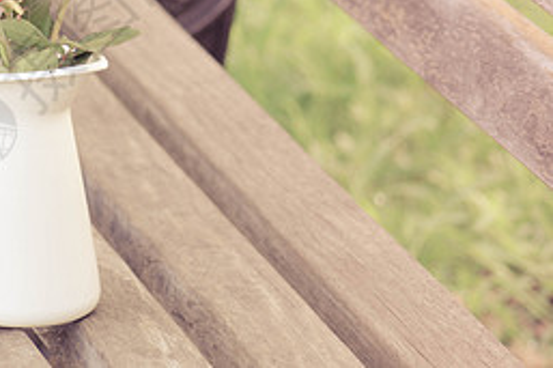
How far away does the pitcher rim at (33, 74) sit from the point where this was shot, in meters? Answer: around 1.405 m
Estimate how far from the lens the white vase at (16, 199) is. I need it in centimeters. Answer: around 143.4 cm
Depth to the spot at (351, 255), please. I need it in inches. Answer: around 63.2 in
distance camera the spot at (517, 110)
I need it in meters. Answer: around 1.653 m
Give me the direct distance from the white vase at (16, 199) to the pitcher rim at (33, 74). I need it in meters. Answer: around 0.086 m
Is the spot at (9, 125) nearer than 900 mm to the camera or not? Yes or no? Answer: no
